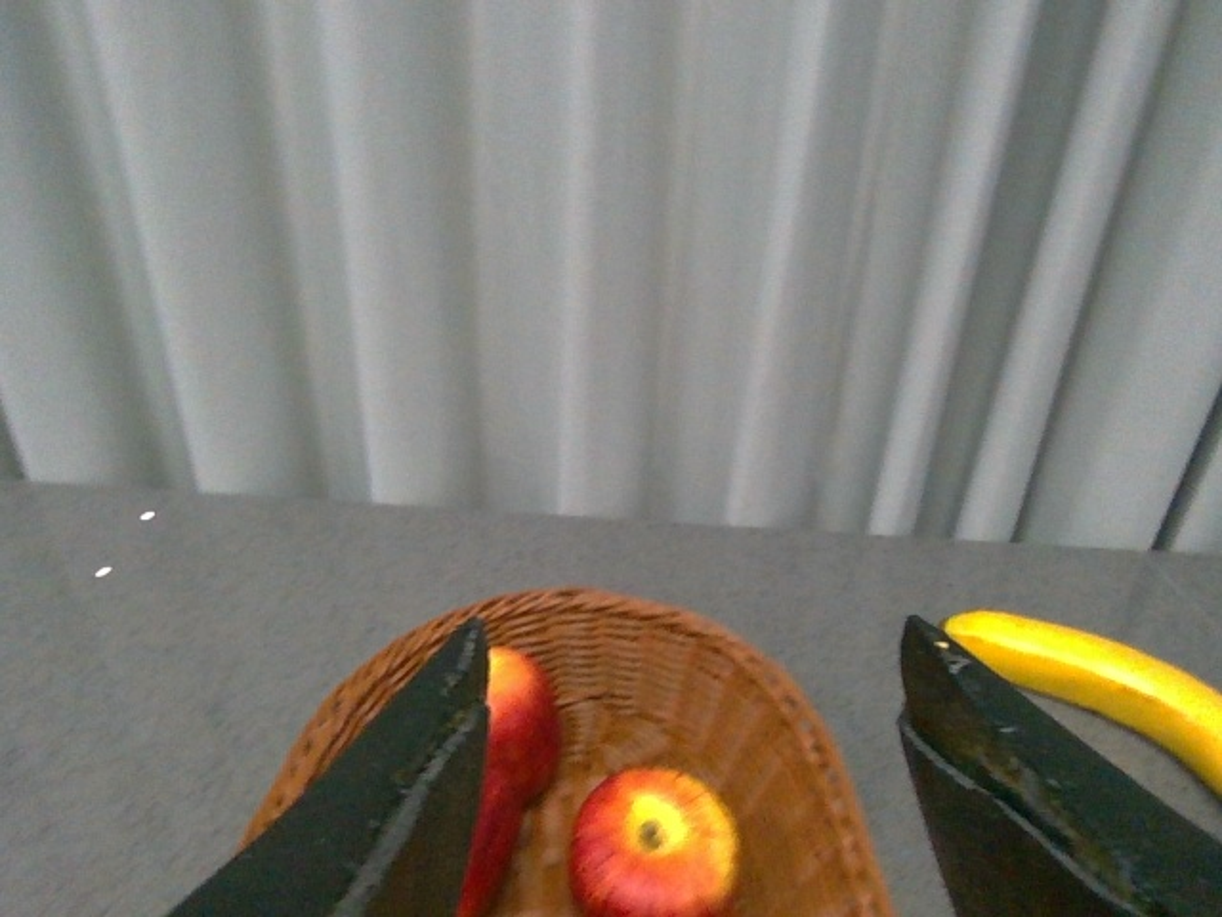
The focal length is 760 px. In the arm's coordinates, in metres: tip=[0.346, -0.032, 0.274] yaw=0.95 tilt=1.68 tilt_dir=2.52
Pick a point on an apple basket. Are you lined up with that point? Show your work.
Apple basket: pixel (631, 612)
Spot straight below the gripper: below the image
Offset right in the image ≈ 0.014 m
Offset up in the image ≈ 0.262 m
Image right, in the arm's axes = (cos(yaw), sin(yaw)) = (cos(0.95), sin(0.95)) = (0.582, 0.813)
Image up, in the arm's axes = (-sin(yaw), cos(yaw)) = (-0.813, 0.582)
Move = offset right × image right + offset up × image up = 0.014 × (0.582, 0.813) + 0.262 × (-0.813, 0.582) = (-0.205, 0.164) m
New position = tip + move = (0.346, -0.032) + (-0.205, 0.164) = (0.141, 0.132) m
Distance to move = √((-0.205)² + 0.164²) = 0.263 m
Lined up (within 0.02 m)? 0.263 ≥ 0.02, so no
